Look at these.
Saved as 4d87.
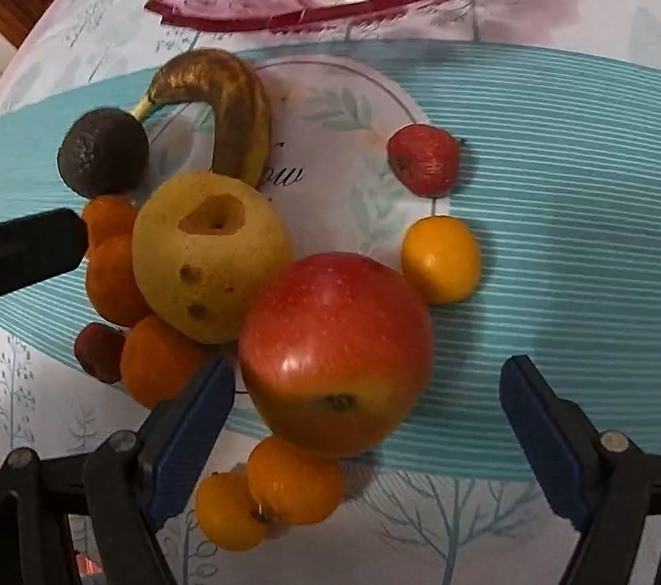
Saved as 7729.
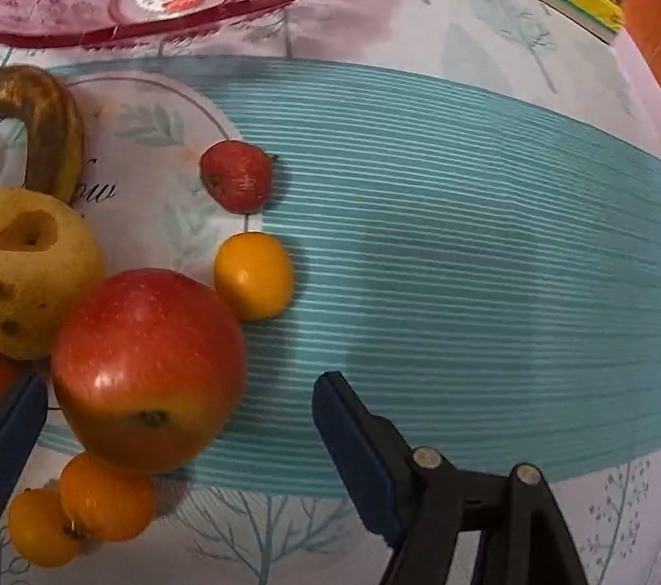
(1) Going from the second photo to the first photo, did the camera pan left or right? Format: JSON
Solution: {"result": "left"}
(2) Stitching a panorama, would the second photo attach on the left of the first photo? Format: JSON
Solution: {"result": "no"}
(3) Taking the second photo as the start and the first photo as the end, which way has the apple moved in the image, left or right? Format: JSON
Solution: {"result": "right"}
